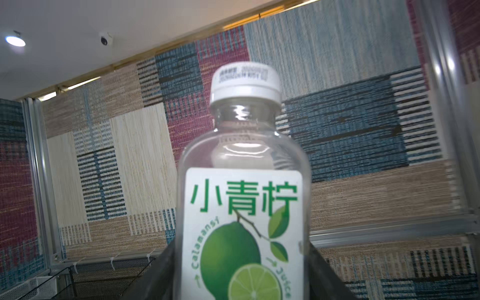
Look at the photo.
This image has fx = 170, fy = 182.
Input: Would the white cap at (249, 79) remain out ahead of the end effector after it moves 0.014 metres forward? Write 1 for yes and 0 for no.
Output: 1
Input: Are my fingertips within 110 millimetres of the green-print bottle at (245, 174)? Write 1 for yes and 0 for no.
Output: 1
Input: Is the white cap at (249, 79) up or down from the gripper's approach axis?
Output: up
